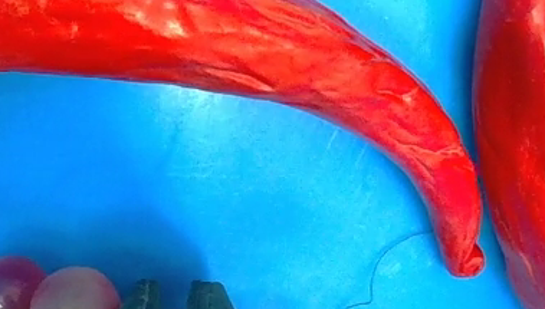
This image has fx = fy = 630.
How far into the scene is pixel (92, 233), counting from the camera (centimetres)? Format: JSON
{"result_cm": 13.9}
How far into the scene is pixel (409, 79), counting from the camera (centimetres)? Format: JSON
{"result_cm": 13.1}
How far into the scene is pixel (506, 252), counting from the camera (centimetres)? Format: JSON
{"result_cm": 16.8}
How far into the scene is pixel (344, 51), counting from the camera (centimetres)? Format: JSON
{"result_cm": 12.1}
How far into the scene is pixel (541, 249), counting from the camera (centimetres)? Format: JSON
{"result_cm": 15.5}
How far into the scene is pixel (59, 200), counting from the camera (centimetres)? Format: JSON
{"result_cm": 13.4}
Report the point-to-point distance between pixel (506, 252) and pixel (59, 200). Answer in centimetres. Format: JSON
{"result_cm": 11.4}
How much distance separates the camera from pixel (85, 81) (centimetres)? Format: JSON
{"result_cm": 12.8}
